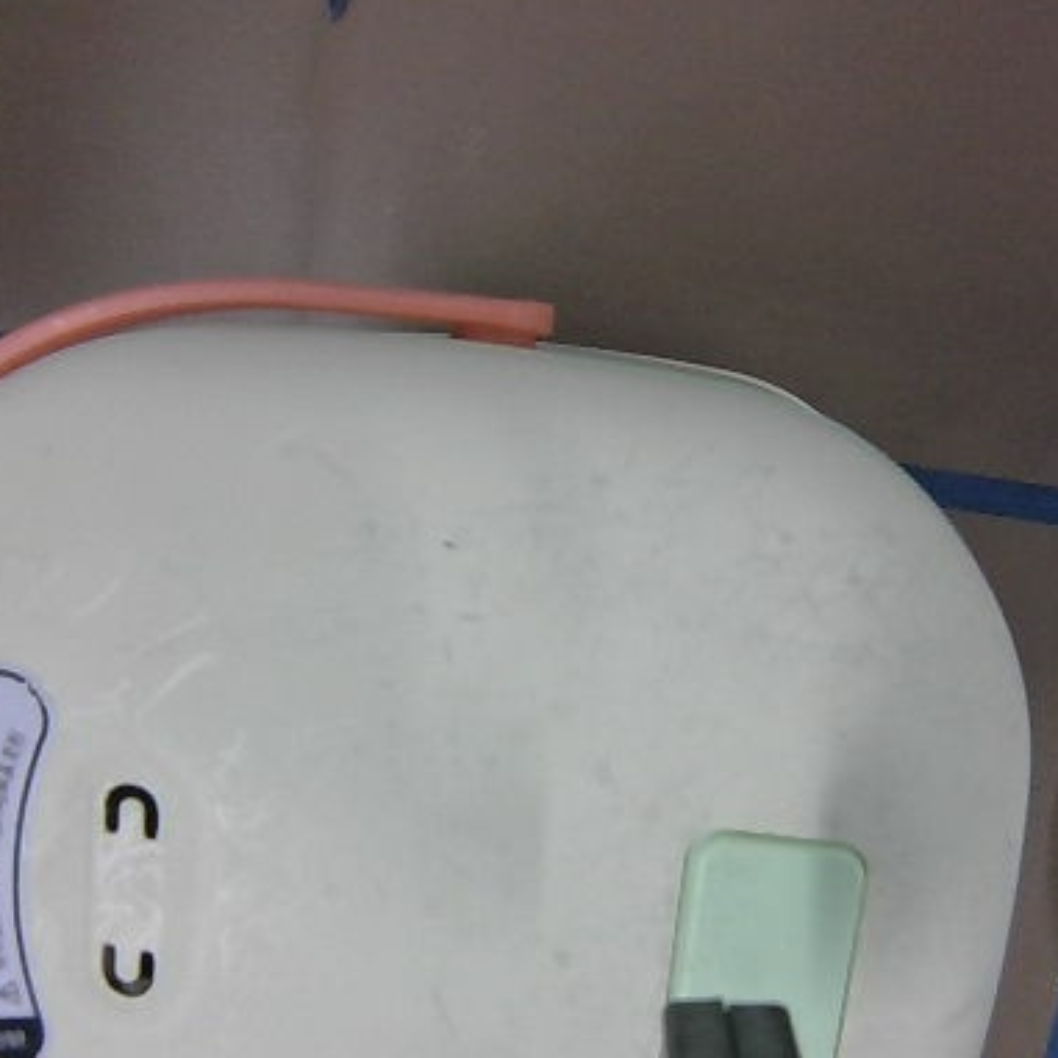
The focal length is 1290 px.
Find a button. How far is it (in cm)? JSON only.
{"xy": [773, 923], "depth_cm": 18.4}
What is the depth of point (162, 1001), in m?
0.194
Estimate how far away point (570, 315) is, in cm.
35.2
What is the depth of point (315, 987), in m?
0.191
